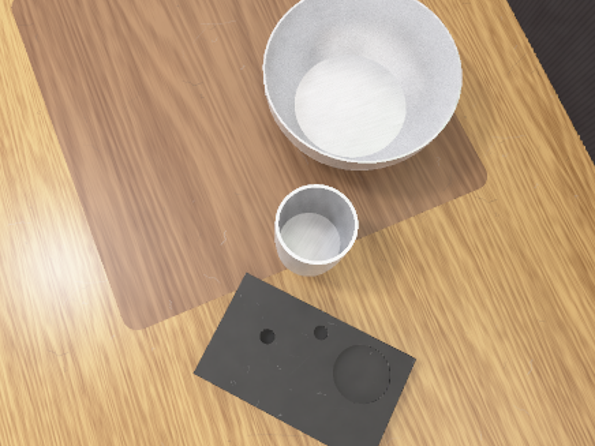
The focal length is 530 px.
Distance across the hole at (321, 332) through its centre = 0.010 m
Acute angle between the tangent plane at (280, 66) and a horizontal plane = 62°
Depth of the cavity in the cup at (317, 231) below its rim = 0.054 m
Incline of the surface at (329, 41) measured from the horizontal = 50°
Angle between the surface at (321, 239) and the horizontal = 0°
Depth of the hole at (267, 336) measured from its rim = 0.009 m
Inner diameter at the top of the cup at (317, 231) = 0.048 m
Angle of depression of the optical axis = 75°
